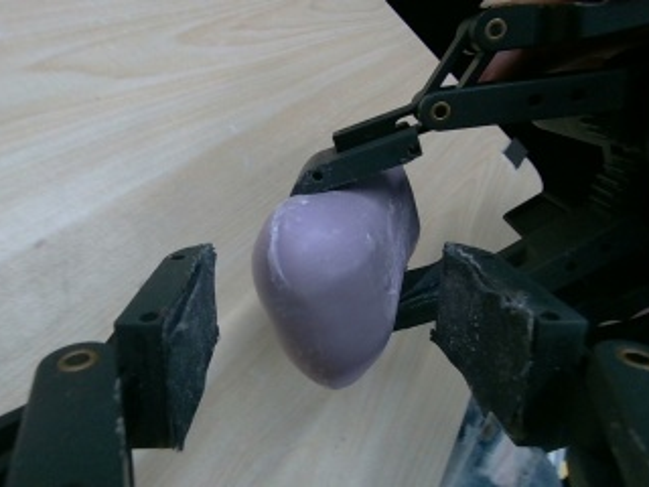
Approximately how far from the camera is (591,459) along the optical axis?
0.066 metres

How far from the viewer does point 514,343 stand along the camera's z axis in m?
0.075

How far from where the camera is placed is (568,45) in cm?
12.3

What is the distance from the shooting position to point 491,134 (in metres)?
0.457

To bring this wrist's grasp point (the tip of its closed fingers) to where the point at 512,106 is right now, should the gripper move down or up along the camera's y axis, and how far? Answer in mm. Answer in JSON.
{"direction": "up", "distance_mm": 44}

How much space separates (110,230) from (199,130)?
7.9cm

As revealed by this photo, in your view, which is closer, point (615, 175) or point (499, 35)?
point (499, 35)

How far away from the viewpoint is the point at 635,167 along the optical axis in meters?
0.129

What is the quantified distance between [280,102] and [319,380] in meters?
0.204

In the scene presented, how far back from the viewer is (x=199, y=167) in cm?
21.3

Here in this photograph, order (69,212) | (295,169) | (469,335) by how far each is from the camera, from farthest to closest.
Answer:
(295,169) → (69,212) → (469,335)

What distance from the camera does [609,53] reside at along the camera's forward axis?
0.123 meters

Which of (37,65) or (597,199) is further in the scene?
(37,65)

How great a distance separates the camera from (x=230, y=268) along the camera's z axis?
7.71 inches

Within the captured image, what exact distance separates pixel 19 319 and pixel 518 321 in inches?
5.80

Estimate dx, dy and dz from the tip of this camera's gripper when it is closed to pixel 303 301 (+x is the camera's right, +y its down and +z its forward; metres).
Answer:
(-0.007, 0.007, -0.005)

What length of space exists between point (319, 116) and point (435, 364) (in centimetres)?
17.1

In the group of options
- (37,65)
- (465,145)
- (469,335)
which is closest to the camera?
(469,335)

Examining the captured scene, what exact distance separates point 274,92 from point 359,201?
17.7 cm

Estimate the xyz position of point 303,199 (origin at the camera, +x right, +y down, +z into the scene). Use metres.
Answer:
(-0.006, -0.012, 0.125)

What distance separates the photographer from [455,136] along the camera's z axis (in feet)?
1.325

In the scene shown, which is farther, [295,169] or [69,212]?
[295,169]

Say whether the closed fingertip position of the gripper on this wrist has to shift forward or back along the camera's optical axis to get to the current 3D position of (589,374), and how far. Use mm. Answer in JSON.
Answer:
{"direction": "back", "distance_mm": 45}

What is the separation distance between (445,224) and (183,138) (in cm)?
19.2

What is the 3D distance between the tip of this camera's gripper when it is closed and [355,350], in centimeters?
2.1

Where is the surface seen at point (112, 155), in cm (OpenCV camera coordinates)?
(-9.3, -3.9, 18.7)

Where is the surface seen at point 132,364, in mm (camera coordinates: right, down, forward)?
(-30, 19, 68)
